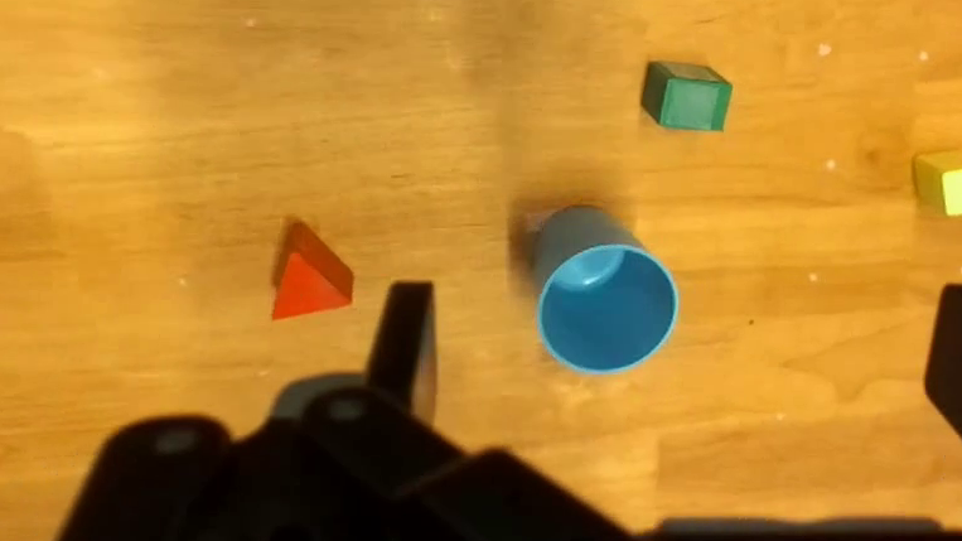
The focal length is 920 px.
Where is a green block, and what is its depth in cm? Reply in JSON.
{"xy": [689, 98], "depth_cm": 52.6}
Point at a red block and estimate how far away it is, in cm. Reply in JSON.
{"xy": [313, 274], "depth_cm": 53.8}
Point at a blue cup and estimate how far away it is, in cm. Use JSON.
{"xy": [609, 309], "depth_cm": 58.6}
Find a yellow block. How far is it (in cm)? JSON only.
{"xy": [955, 184], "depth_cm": 58.0}
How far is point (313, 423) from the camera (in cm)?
11.1
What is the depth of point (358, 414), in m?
0.112
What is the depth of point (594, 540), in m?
0.086
